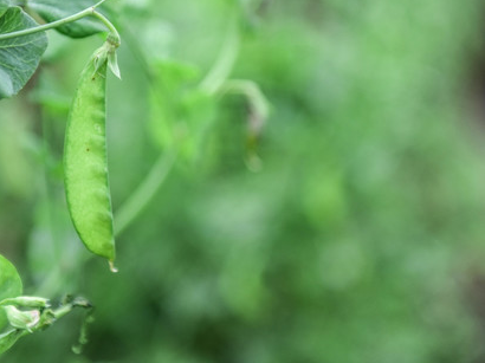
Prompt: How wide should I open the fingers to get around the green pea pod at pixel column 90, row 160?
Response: ~1.4cm

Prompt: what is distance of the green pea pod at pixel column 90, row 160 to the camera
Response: ~37.4cm

